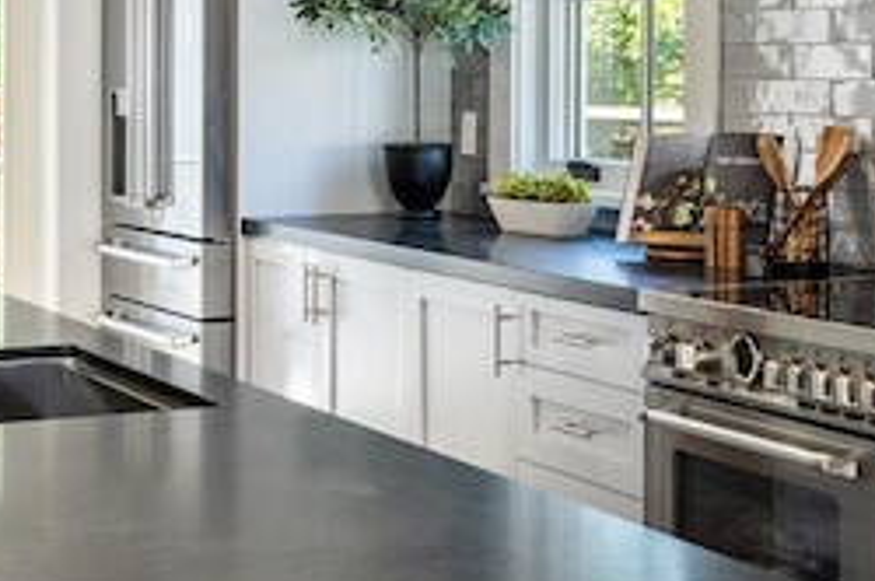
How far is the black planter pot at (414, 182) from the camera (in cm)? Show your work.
Edges: (421, 139), (421, 215)
Real size: about 21.1 cm
Size in the image = 215 - 139 = 76 px
Focal length: about 2110 px
Depth = focal length * real size / size in the image = 2110 * 21.1 / 76 = 585.8 cm
